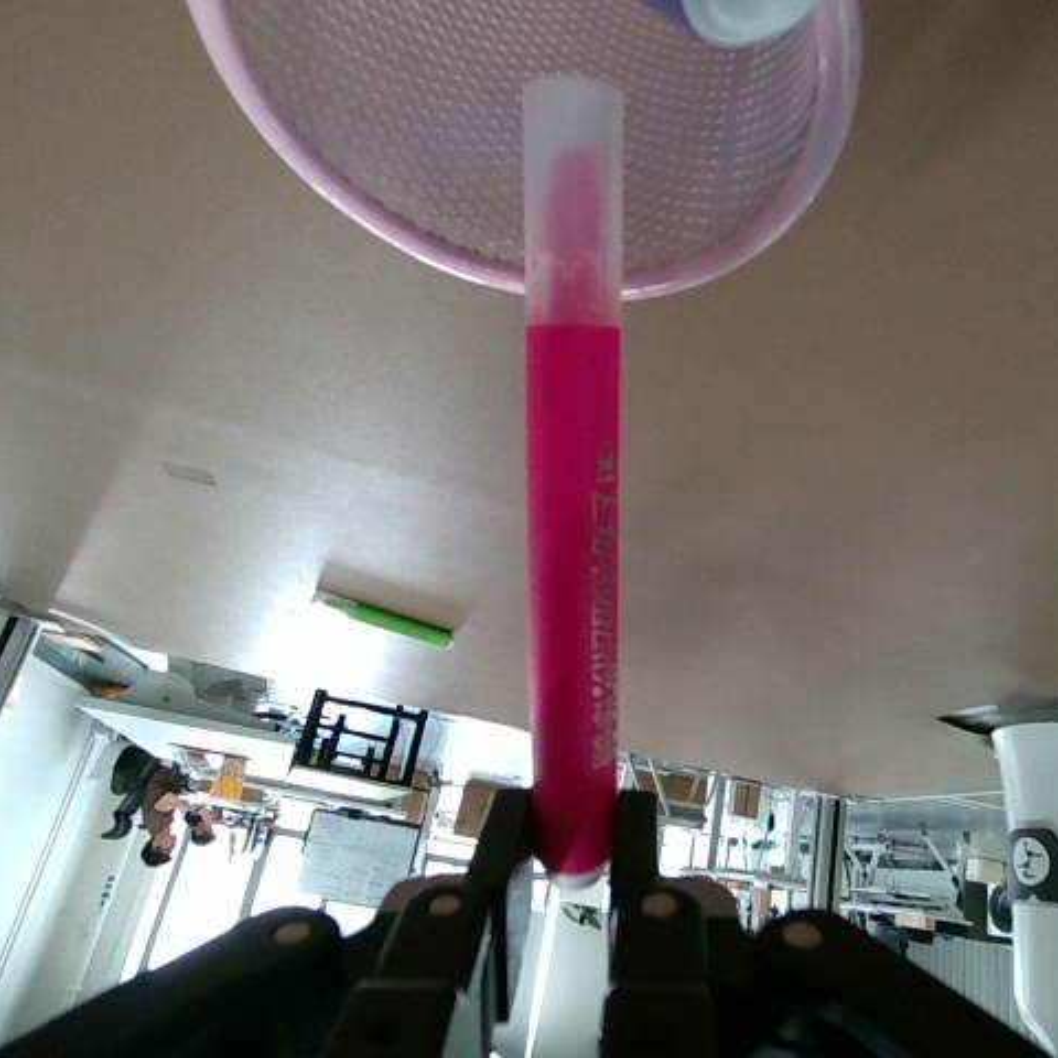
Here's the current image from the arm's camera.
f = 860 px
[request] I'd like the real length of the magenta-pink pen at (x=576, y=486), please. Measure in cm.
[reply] ~12.3 centimetres
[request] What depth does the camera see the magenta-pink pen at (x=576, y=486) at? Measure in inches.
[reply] ~4.9 inches
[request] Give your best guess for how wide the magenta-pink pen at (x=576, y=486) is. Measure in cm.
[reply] ~1.3 centimetres
